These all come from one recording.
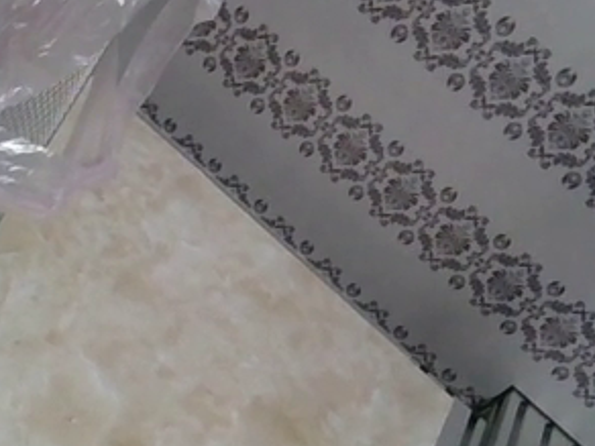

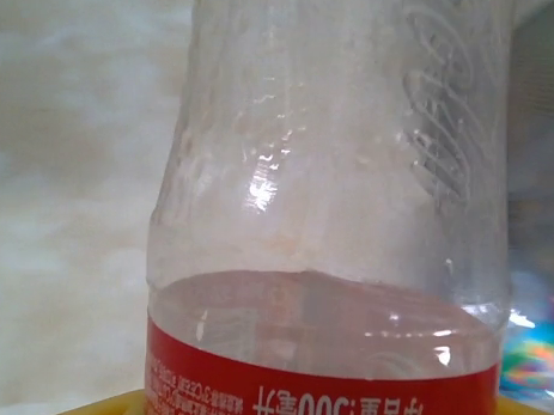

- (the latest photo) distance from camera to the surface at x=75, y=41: 258 mm
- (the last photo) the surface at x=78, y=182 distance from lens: 239 mm
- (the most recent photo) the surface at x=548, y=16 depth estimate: 283 mm
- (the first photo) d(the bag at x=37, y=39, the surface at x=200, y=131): 532 mm
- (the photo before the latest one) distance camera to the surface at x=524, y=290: 708 mm
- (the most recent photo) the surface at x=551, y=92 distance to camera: 265 mm
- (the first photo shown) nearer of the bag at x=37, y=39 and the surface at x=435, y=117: the bag at x=37, y=39
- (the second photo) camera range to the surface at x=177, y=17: 289 mm
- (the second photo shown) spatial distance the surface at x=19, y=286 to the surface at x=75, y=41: 131 mm
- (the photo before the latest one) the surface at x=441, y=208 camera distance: 711 mm
